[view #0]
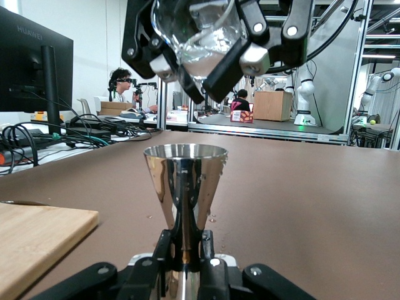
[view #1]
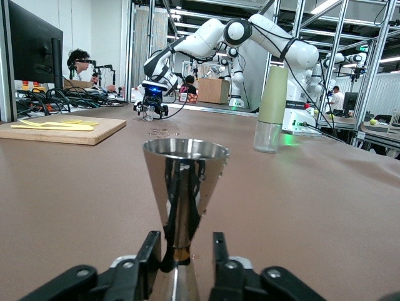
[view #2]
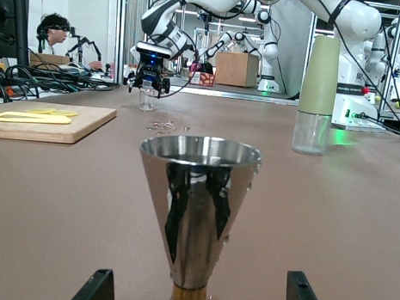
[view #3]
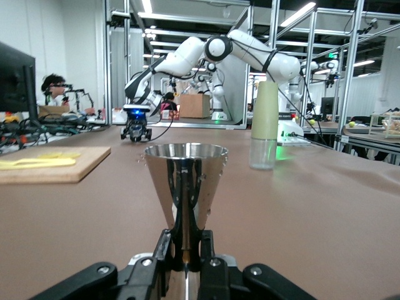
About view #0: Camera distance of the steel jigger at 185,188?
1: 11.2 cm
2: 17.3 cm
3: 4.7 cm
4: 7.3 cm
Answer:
1
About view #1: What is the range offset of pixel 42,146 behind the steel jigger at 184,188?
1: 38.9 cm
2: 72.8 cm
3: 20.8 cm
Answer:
1
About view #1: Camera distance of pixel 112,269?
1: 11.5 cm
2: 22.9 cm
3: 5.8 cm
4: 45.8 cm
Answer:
1
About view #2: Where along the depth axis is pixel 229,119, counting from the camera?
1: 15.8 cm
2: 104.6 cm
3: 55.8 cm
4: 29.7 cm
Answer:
2
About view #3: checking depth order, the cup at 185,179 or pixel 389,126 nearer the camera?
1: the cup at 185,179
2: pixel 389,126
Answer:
1
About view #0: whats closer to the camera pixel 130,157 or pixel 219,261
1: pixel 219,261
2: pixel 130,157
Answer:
1
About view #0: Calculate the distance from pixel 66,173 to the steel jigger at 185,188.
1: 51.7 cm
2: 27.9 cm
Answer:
1
